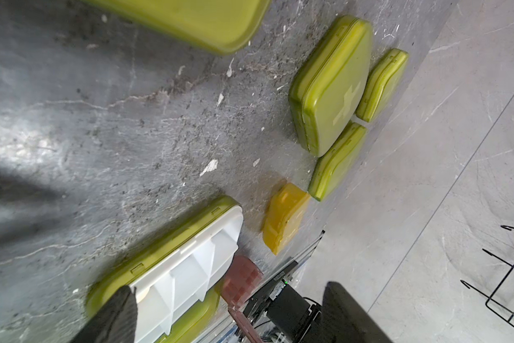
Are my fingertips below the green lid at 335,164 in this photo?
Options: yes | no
yes
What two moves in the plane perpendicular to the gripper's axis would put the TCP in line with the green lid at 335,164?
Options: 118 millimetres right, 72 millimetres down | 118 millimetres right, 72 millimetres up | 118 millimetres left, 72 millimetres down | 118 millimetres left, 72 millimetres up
118 millimetres right, 72 millimetres down
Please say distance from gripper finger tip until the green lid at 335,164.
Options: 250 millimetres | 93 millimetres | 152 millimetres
250 millimetres
